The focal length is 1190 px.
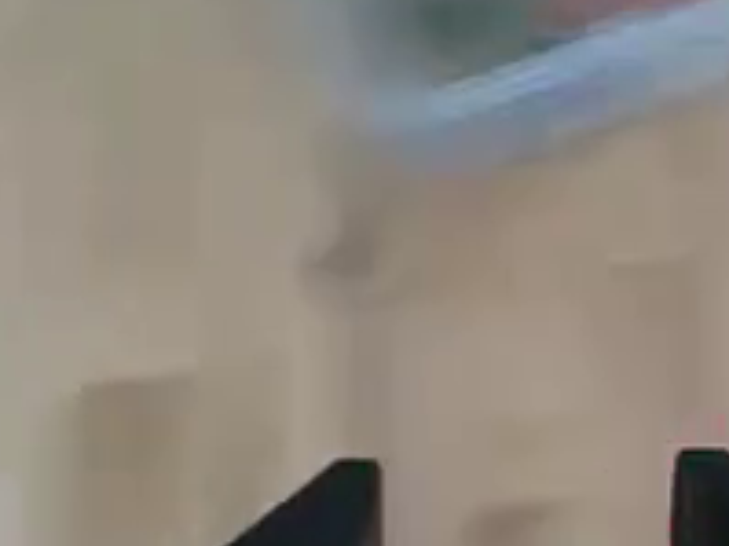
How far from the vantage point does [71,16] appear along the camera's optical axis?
49.7cm

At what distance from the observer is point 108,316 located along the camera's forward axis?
41.9cm

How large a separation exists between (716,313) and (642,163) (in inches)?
2.45

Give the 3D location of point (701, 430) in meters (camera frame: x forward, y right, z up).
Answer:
(0.356, 0.103, -0.048)

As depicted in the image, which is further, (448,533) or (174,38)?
(174,38)

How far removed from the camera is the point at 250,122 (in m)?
0.450

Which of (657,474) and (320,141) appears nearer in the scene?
(657,474)

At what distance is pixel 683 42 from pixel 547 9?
0.053 m

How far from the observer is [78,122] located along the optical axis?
1.533ft

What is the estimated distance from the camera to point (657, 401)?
1.192 ft

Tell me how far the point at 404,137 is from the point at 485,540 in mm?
152

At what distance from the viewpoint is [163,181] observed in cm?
44.5

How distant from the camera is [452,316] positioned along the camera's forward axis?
39.2 cm

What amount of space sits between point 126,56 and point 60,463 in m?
0.171

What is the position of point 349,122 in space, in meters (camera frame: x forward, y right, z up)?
(0.441, -0.005, 0.055)

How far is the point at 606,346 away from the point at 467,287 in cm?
5.1

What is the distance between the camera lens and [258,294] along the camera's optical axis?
0.412 meters

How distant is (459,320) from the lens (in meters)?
0.391

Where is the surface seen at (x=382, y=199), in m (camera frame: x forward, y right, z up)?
(0.421, 0.007, 0.026)

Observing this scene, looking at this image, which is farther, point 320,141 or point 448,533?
point 320,141
